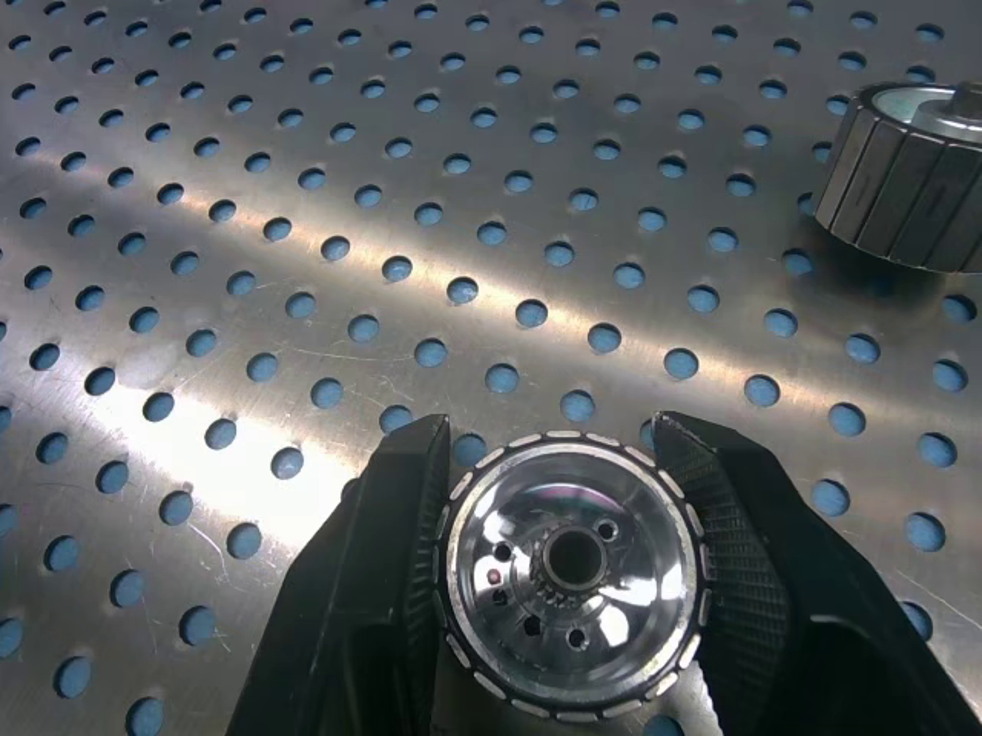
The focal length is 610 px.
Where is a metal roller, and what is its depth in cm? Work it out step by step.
Position in the image: (571, 575)
Edge pixels: (441, 576), (703, 576)
Size in pixels = 703 - 441 = 262 px
True size ≈ 3.5 cm
Depth = focal length × true size / size in pixels = 610 × 3.5 / 262 = 8.1 cm
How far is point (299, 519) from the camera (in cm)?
11.2
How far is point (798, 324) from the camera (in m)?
0.125
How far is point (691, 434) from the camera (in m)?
0.091
